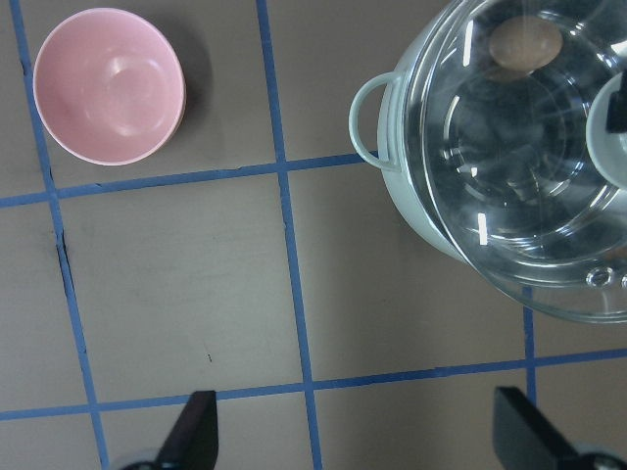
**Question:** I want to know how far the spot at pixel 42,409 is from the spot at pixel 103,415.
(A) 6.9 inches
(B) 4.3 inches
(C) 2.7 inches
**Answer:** C

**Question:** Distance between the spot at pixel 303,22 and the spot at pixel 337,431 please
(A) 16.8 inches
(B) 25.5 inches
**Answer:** A

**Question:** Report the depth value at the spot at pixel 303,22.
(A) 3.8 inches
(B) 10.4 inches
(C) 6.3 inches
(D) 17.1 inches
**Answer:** D

